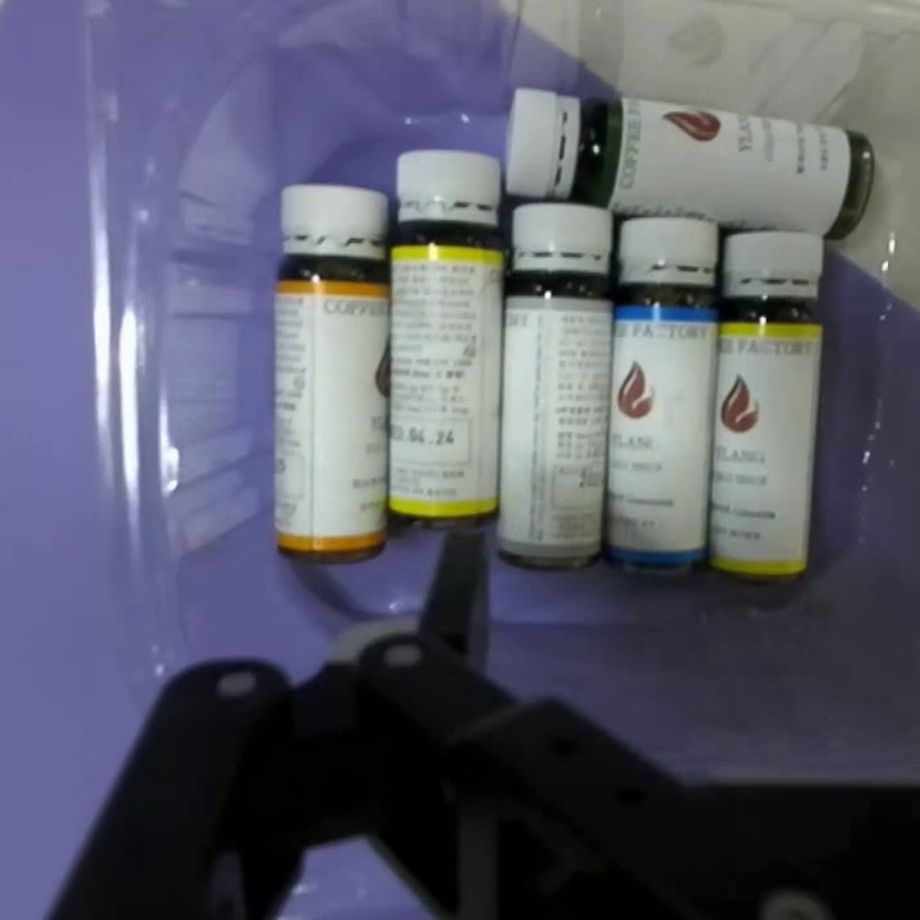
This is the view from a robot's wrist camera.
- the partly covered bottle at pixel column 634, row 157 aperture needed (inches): 0.9
